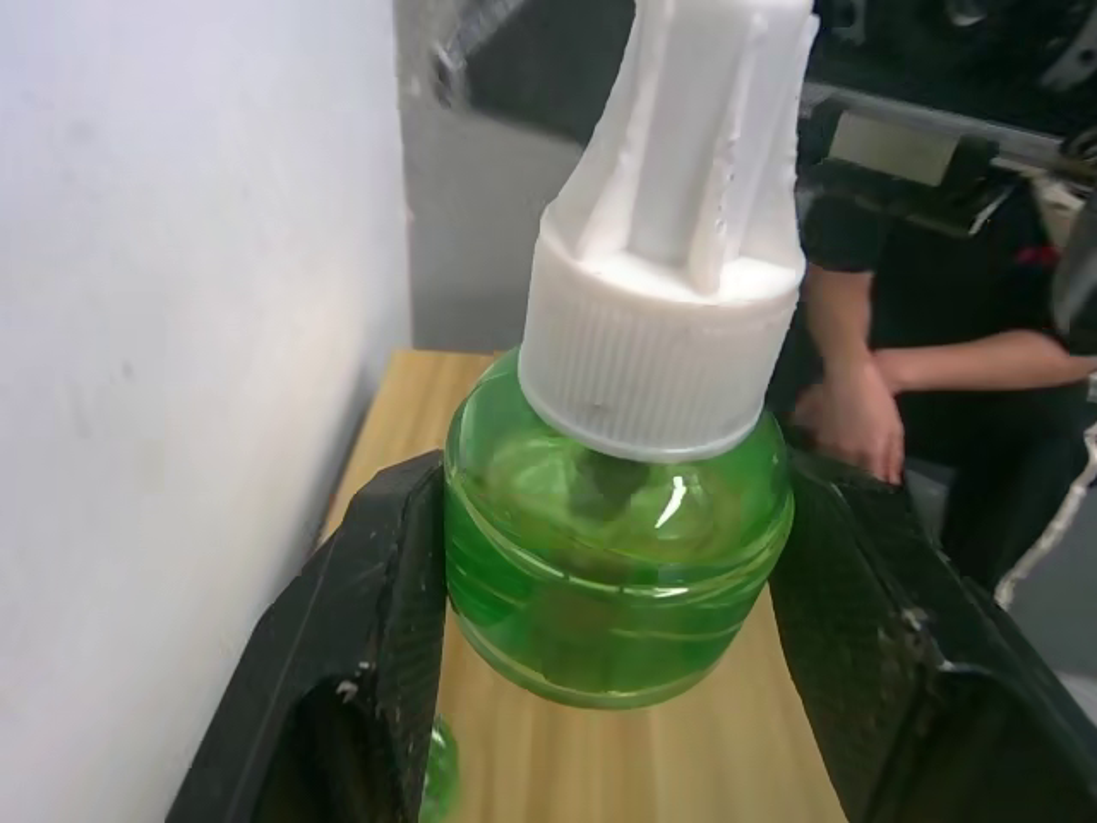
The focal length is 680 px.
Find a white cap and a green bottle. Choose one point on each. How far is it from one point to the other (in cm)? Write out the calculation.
White cap: at (669, 258), depth ≈ 6.0 cm
Green bottle: at (619, 498), depth ≈ 6.7 cm
Gap in the image plane ≈ 2.2 cm
Depth gap = 6.7 - 6.0 = 0.7 cm
Distance = √(gap in the image plane² + depth gap²) = √(2.2² + 0.7²) = 2.3 cm
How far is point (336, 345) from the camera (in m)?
0.45
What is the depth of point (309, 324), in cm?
39.3
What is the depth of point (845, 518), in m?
0.07
